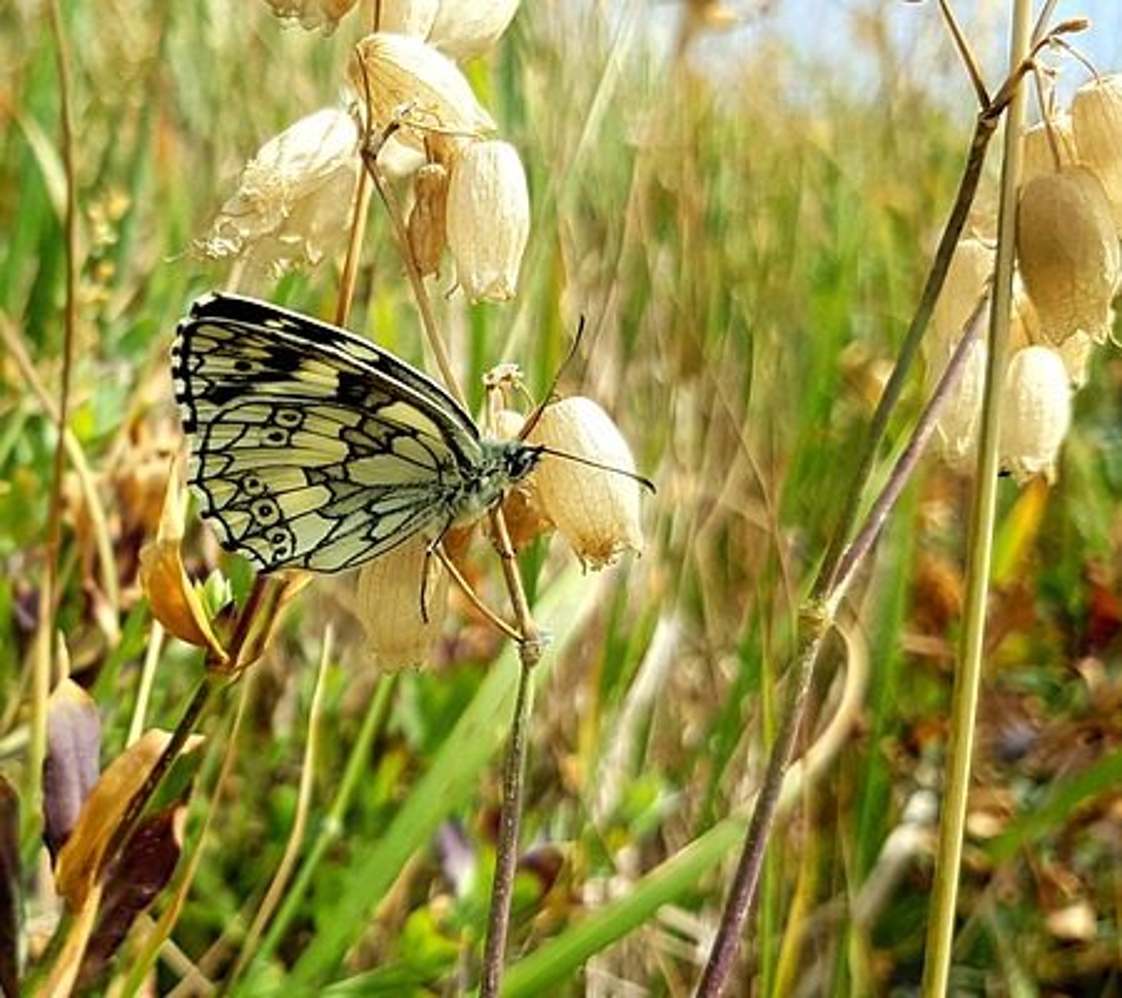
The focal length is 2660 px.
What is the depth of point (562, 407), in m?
0.230
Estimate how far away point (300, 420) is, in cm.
23.1
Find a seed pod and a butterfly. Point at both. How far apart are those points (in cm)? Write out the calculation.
Seed pod: pixel (290, 198), depth: about 22.7 cm
Butterfly: pixel (325, 440), depth: about 23.3 cm
Gap in the image plane: about 2.1 cm
Depth gap = 23.3 - 22.7 = 0.6 cm
Distance = sqrt(gap in the image plane^2 + depth gap^2) = sqrt(2.1^2 + 0.6^2) = 2.2 cm
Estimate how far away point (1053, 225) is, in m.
0.216
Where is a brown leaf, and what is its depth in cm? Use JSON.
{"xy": [175, 577], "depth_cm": 23.3}
